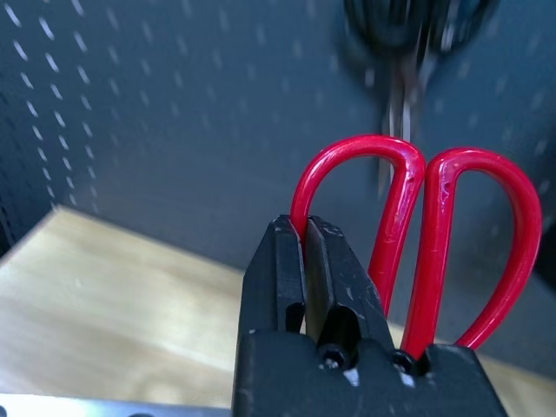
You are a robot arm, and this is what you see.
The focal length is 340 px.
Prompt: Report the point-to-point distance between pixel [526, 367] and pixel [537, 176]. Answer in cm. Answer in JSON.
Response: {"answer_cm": 22.6}

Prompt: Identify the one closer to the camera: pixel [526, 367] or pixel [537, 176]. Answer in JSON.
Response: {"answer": "pixel [537, 176]"}

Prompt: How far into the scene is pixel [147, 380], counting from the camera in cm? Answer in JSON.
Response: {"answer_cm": 27.0}

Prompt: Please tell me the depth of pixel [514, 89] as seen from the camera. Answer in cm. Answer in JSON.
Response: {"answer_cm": 20.3}

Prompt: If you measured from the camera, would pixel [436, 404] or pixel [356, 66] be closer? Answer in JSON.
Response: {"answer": "pixel [436, 404]"}

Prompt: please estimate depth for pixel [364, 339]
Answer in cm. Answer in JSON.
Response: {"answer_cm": 6.5}

